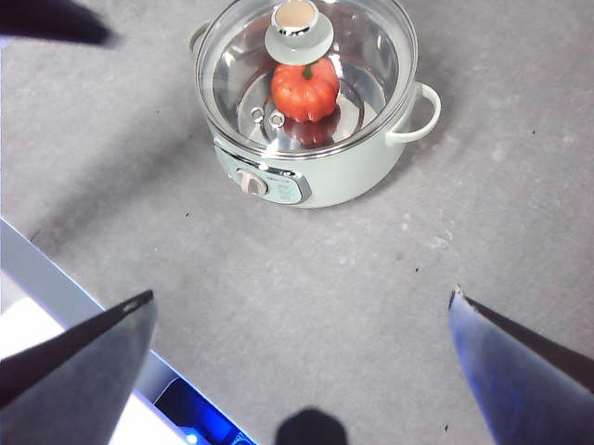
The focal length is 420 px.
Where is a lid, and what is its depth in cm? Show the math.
Position in the image: (302, 78)
Endpoints: (196, 79), (413, 79)
Span in pixels = 413 − 196 = 217 px
Actual span ≈ 23.4 cm
Distance = focal length × actual span ÷ span in pixels = 420 × 23.4 ÷ 217 = 45.3 cm
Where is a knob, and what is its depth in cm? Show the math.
Position in the image: (252, 184)
Endpoints: (237, 177), (267, 192)
Span in pixels = √((267 − 237)² + (192 − 177)²) = 34 px
Actual span ≈ 3.8 cm
Distance = focal length × actual span ÷ span in pixels = 420 × 3.8 ÷ 34 = 46.9 cm
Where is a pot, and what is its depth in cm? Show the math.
Position in the image: (300, 164)
Endpoints: (209, 125), (416, 63)
Span in pixels = √((416 − 209)² + (125 − 63)²) = 216 px
Actual span ≈ 22.4 cm
Distance = focal length × actual span ÷ span in pixels = 420 × 22.4 ÷ 216 = 43.6 cm
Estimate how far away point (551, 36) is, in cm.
59.0
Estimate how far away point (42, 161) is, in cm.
60.8
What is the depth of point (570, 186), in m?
0.505
